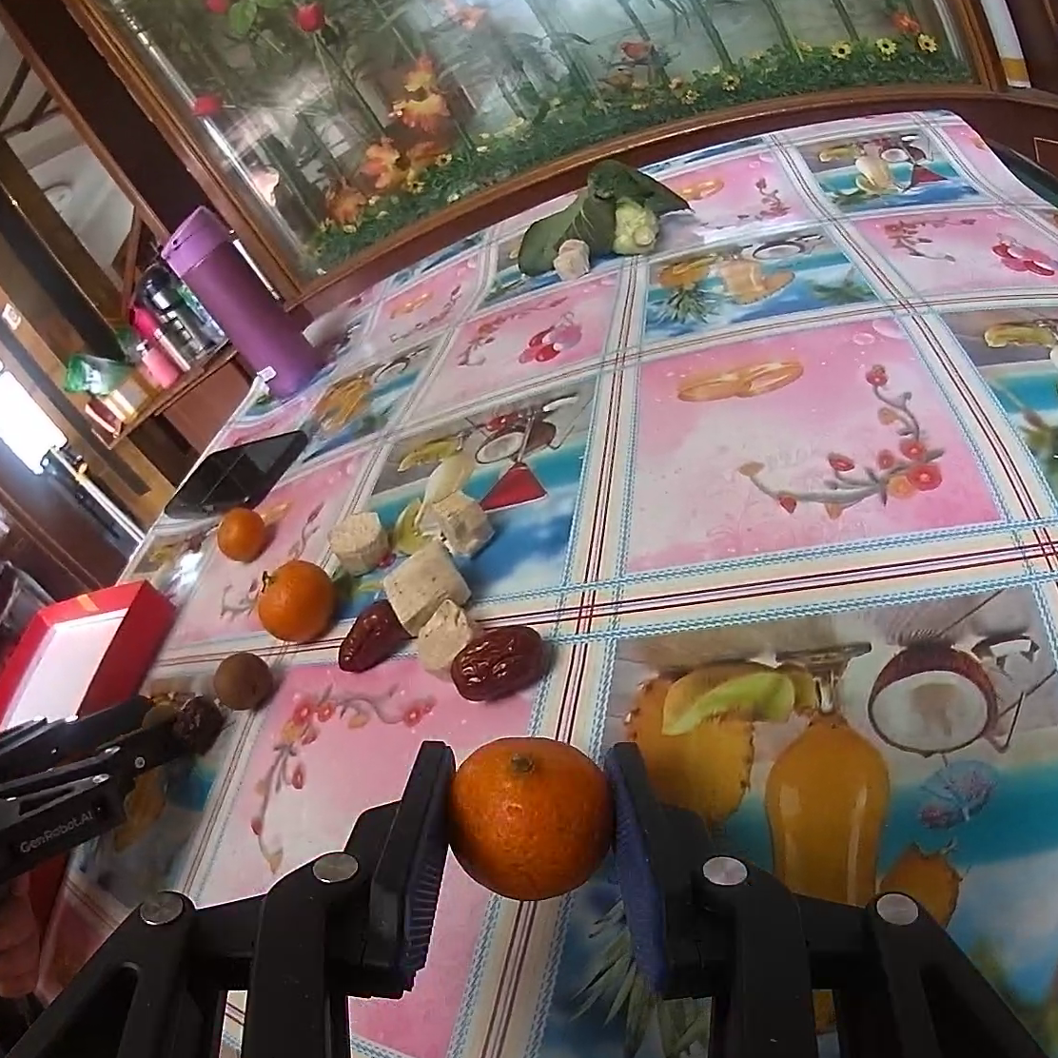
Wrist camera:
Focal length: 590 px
How much jaw opening does the date at x=503, y=661 require?
2 cm or so.
What's the real length of the date at x=503, y=661, longest dimension?
Around 3 cm long.
Which is closer to the camera if you compare the orange at x=529, y=807 and the date at x=503, y=661?
Pretty sure it's the orange.
How distant is the date at x=503, y=661 from the orange at x=529, y=807?
7 cm or so.
